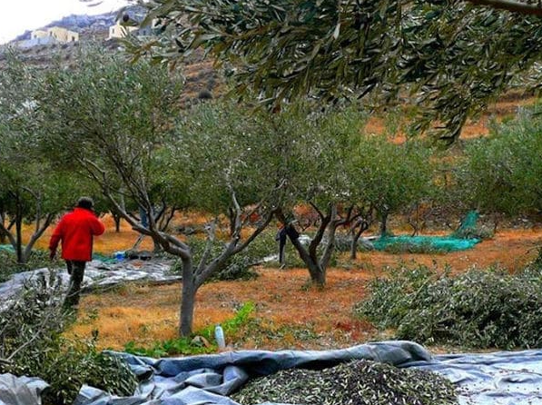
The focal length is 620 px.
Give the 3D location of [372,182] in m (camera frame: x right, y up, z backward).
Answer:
(3.17, 0.61, -19.04)

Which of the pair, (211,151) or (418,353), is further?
(211,151)

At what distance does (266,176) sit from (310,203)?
3.37 m

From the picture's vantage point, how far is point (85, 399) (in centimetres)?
594

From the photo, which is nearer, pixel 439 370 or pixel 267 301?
pixel 439 370

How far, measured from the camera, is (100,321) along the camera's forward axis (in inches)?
442

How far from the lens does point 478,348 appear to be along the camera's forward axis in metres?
8.83

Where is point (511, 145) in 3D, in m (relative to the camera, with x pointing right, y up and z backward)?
(7.14, 1.68, -17.96)

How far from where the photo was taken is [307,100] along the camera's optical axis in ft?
14.3

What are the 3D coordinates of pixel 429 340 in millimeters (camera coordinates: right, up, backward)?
(2403, -2077, -9278)

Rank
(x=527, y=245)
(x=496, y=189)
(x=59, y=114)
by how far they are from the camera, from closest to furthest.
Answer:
(x=59, y=114), (x=496, y=189), (x=527, y=245)

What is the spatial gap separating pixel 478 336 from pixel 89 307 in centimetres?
831

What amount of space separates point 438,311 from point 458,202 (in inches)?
904

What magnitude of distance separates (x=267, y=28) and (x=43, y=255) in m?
19.6

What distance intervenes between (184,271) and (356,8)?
24.8 feet

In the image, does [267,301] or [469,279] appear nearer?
[469,279]

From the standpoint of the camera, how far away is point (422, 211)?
127 feet

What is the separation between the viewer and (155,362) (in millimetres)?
7237

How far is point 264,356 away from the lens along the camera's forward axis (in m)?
6.87

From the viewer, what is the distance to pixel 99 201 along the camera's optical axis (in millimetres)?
26369

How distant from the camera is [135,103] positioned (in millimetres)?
9104

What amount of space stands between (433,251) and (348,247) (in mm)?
3464

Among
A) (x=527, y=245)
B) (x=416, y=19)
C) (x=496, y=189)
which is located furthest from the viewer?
(x=527, y=245)
